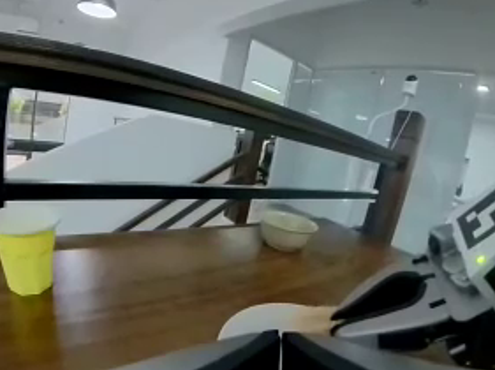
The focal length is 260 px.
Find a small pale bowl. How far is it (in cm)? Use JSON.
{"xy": [288, 228], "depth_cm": 50.8}
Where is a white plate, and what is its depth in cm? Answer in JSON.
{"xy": [265, 321], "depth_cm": 26.3}
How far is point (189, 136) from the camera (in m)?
2.134
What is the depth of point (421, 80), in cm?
300.0
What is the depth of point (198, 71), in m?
3.197
